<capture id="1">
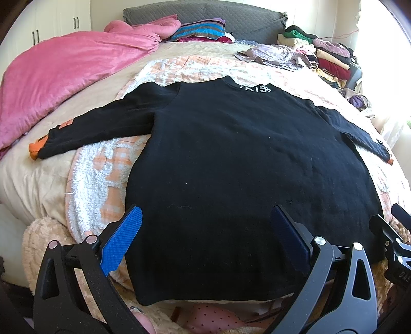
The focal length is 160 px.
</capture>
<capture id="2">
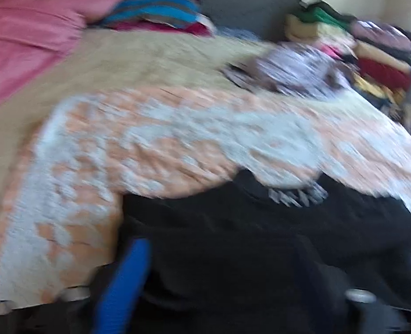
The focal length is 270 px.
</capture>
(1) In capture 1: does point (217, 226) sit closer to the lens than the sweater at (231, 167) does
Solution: Yes
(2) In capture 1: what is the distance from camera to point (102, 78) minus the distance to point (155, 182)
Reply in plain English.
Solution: The extra depth of point (102, 78) over point (155, 182) is 32.6 cm.
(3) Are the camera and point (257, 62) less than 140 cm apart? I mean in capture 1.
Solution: Yes
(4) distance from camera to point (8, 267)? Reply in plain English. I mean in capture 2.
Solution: The camera depth at point (8, 267) is 18.5 cm.
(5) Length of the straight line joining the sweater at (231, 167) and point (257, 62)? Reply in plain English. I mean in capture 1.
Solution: As the crow flies, the sweater at (231, 167) to point (257, 62) is 75.7 cm.
